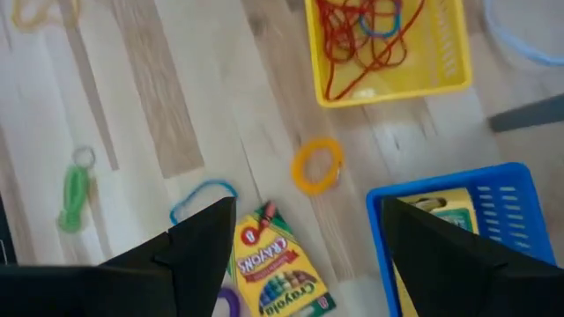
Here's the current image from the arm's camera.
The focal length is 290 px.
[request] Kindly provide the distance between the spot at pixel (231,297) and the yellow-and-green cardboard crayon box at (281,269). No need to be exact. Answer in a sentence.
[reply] The spot at pixel (231,297) and the yellow-and-green cardboard crayon box at (281,269) are 58 millimeters apart.
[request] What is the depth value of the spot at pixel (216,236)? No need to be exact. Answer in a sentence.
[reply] In this image, the depth of the spot at pixel (216,236) is roughly 83 millimeters.
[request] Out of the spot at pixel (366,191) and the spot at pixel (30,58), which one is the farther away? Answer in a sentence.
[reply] Between the spot at pixel (30,58) and the spot at pixel (366,191), the one that lies farther from the camera is the spot at pixel (30,58).
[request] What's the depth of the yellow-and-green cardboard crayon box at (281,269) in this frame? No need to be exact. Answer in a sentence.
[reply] The yellow-and-green cardboard crayon box at (281,269) is at a depth of 261 millimeters.
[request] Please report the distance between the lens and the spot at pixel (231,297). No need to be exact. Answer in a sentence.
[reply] The depth at the spot at pixel (231,297) is 272 millimeters.
